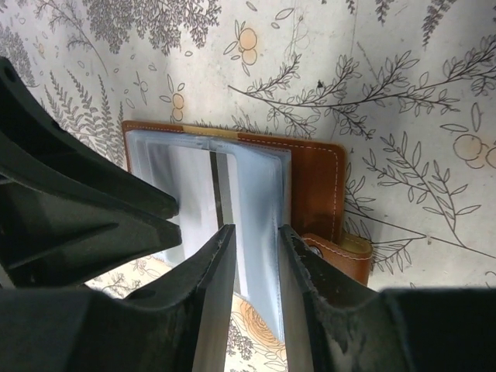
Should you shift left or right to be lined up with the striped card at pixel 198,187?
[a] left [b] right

[a]

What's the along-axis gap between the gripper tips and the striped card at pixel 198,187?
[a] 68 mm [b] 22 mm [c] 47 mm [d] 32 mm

[c]

